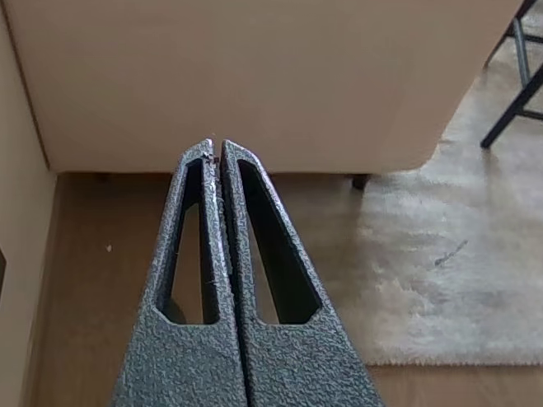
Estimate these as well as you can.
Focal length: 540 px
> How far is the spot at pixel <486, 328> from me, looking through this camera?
The depth of the spot at pixel <486, 328> is 4.1 feet.
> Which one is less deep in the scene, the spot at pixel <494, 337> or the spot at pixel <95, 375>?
Checking the spot at pixel <494, 337> against the spot at pixel <95, 375>, the one with less depth is the spot at pixel <95, 375>.
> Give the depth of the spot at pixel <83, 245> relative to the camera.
The spot at pixel <83, 245> lies at roughly 3.9 feet from the camera.
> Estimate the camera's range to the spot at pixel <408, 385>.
The camera is separated from the spot at pixel <408, 385> by 3.8 feet.
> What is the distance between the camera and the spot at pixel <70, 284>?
The distance between the lens and the spot at pixel <70, 284> is 3.7 feet.
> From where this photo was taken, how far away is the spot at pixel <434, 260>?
From the lens, the spot at pixel <434, 260> is about 4.4 feet away.
